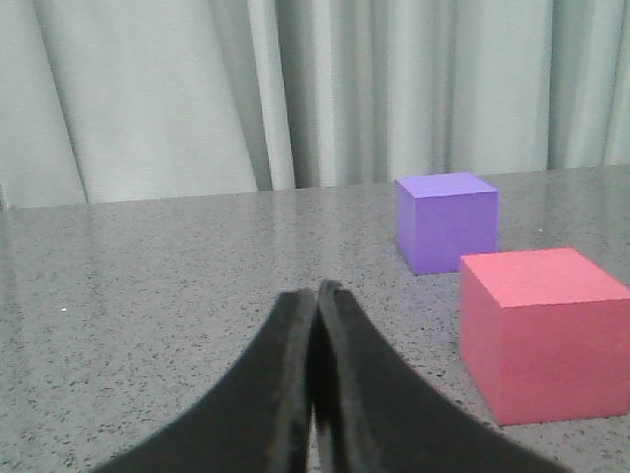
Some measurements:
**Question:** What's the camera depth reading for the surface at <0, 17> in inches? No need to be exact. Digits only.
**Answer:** 23

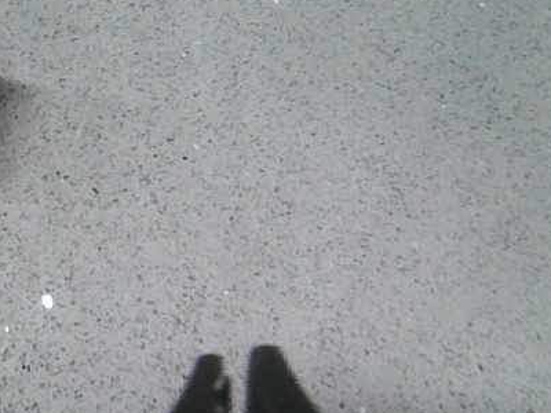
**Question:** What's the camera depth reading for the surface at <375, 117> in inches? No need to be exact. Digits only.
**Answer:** 15

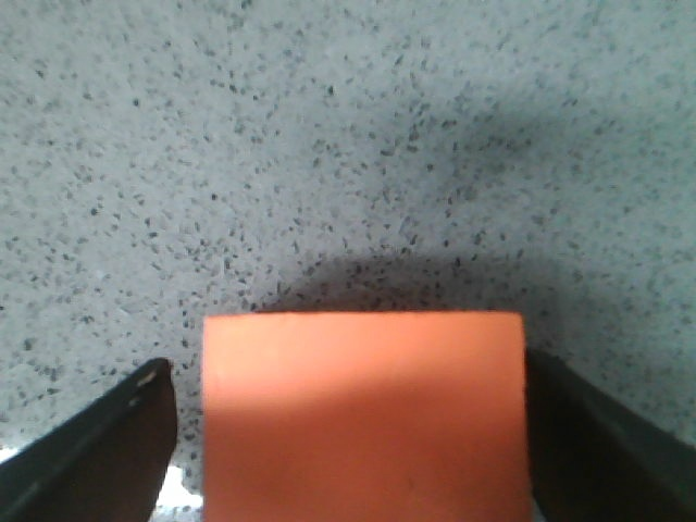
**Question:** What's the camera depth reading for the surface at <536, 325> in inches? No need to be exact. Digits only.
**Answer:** 6

